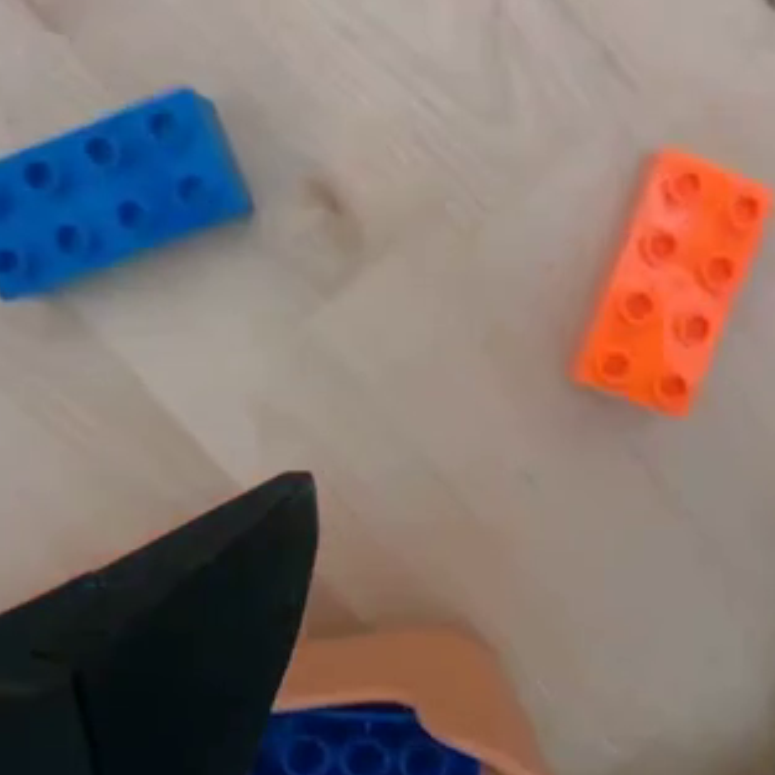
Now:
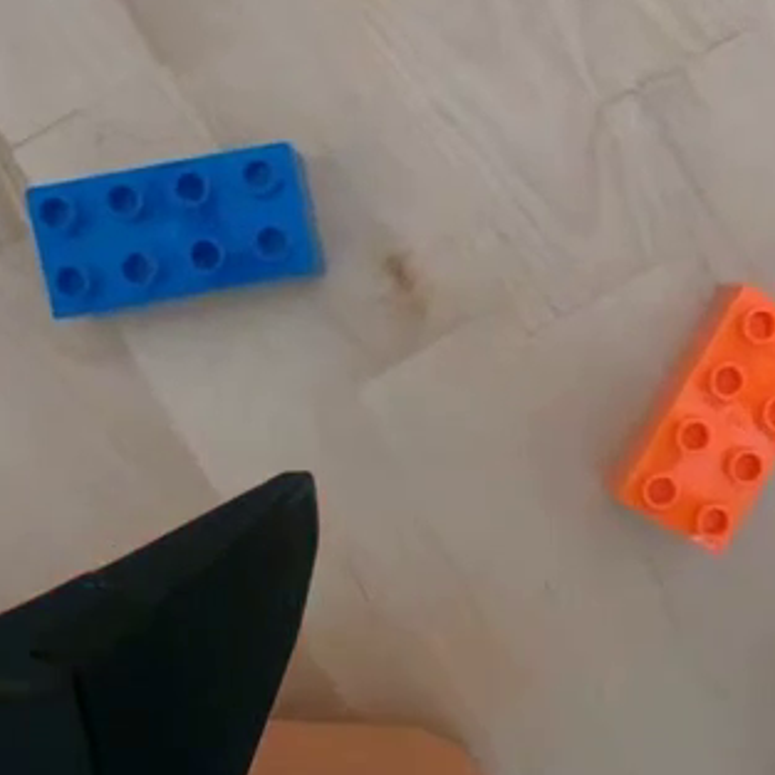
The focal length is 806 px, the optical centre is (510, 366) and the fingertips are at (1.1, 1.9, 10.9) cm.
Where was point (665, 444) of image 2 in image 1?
[612, 319]
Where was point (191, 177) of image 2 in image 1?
[100, 140]
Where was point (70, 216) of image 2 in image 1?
out of view
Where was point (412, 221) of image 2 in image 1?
[328, 143]
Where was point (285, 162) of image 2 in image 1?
[190, 108]
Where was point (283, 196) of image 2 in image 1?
[195, 143]
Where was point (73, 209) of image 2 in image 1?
out of view
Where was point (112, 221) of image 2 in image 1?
[34, 198]
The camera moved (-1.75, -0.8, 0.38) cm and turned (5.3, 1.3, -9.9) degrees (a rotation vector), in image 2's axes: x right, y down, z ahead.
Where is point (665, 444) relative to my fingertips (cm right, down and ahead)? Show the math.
Same point in image 1: (612, 319)
Lens distortion: small
Corrected for the turn = (612, 319) rotated by (-5.3, -1.3, 9.9) degrees = (594, 410)
Disparity in x = 594 - 665 = -71 px
Pixels from centre = 594 - 510 = 84 px
Depth = (focal length * move right - pixels from centre * move ahead) / disparity = (806 * (-1.75) - 84 * 0.38) / (-71) = (-1410.5 - 31.92) / (-71) = -1442.42 / (-71) = 20.3 cm
Right of the camera = (x - centre x) * depth / focal length = (665 - 510) * 20.3 / 806 = 3.9 cm
Down from the camera = (y - centre y) * depth / focal length = (444 - 366) * 20.3 / 806 = 2.0 cm
Offset = (right, down, depth) - fingertips = (3.9, 2.0, 20.3) - (1.1, 1.9, 10.9) = (2.8, 0.1, 9.4) cm
Is that point where the fingertips would close? no
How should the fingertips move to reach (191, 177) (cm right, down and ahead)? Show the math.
Same point in image 1: (100, 140)
Lens distortion: small
Corrected for the turn = (100, 140) rotated by (-5.3, -1.3, 9.9) degrees = (126, 149)
Disparity in x = 126 - 191 = -65 px
Pixels from centre = 126 - 510 = -384 px
Depth = (focal length * move right - pixels from centre * move ahead) / disparity = (806 * (-1.75) - (-384) * 0.38) / (-65) = (-1410.5 - (-145.92)) / (-65) = -1264.58 / (-65) = 19.5 cm
Right of the camera = (x - centre x) * depth / focal length = (191 - 510) * 19.5 / 806 = -7.7 cm
Down from the camera = (y - centre y) * depth / focal length = (177 - 366) * 19.5 / 806 = -4.6 cm
Offset = (right, down, depth) - fingertips = (-7.7, -4.6, 19.5) - (1.1, 1.9, 10.9) = (-8.8, -6.5, 8.6) cm
Is that point where the fingertips would close? no
